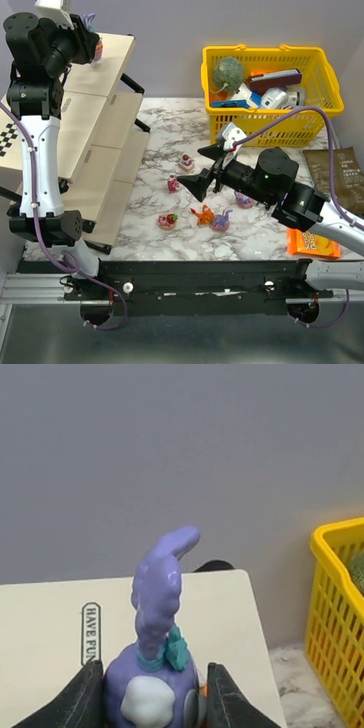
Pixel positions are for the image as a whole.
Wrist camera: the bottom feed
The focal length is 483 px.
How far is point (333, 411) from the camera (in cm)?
50.0
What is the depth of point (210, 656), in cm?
24.4
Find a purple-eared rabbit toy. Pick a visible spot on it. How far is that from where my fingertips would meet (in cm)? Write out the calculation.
Where the fingertips would meet: pixel (157, 674), depth ≈ 14.9 cm
Purple-eared rabbit toy: pixel (153, 703), depth ≈ 12.4 cm
Ahead = object depth - fingertip depth = 12.4 - 14.9 = -2.5 cm
Right of the fingertips ≈ 0.0 cm
Down from the fingertips ≈ 0.4 cm
Total distance = √(ahead² + right² + down²) = √((-2.5)² + 0.0² + 0.4²) = 2.5 cm
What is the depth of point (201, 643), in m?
0.249
